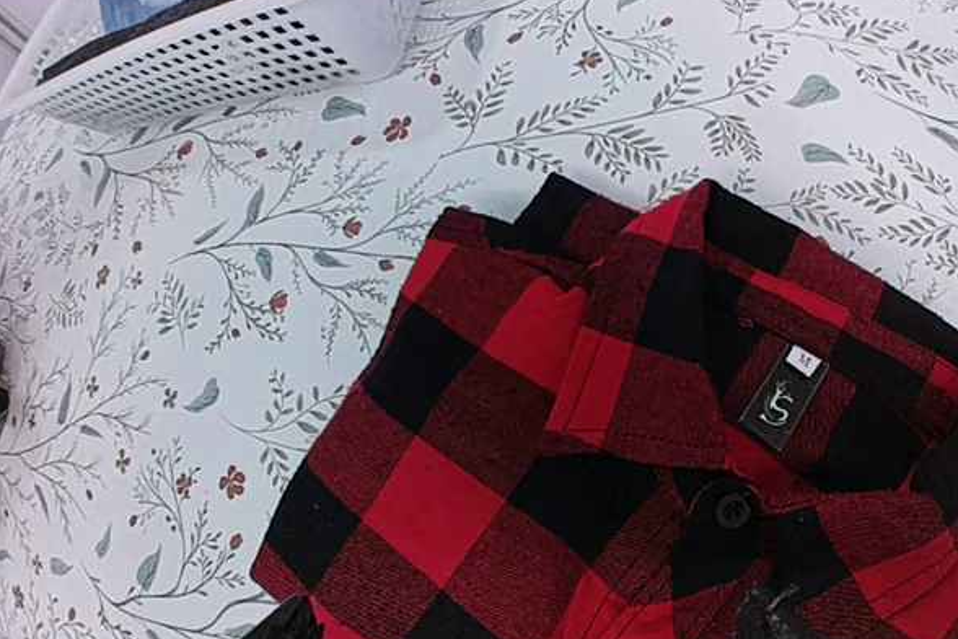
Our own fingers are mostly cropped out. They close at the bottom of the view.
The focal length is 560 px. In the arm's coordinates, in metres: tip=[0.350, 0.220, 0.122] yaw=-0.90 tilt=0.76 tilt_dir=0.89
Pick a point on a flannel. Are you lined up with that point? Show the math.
Flannel: pixel (528, 527)
Spot straight below the gripper: (575, 575)
Offset right in the image ≈ -0.014 m
Offset up in the image ≈ 0.016 m
Image right, in the arm's axes = (cos(yaw), sin(yaw)) = (cos(-0.90), sin(-0.90)) = (0.622, -0.783)
Image up, in the arm's axes = (-sin(yaw), cos(yaw)) = (0.783, 0.622)
Move = offset right × image right + offset up × image up = -0.014 × (0.622, -0.783) + 0.016 × (0.783, 0.622) = (0.004, 0.021) m
Goal = tip + move = (0.350, 0.220) + (0.004, 0.021) = (0.354, 0.241) m
Distance to move = √(0.004² + 0.021²) = 0.021 m
Lined up (within 0.02 m)? 0.021 ≥ 0.02, so no
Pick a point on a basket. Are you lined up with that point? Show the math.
Basket: pixel (333, 26)
Spot straight below the gripper: (575, 575)
Offset right in the image ≈ -0.096 m
Offset up in the image ≈ 0.230 m
Image right, in the arm's axes = (cos(yaw), sin(yaw)) = (cos(-0.90), sin(-0.90)) = (0.622, -0.783)
Image up, in the arm's axes = (-sin(yaw), cos(yaw)) = (0.783, 0.622)
Move = offset right × image right + offset up × image up = -0.096 × (0.622, -0.783) + 0.230 × (0.783, 0.622) = (0.120, 0.218) m
Goal = tip + move = (0.350, 0.220) + (0.120, 0.218) = (0.470, 0.438) m
Distance to move = √(0.120² + 0.218²) = 0.249 m
Lined up (within 0.02 m)? 0.249 ≥ 0.02, so no
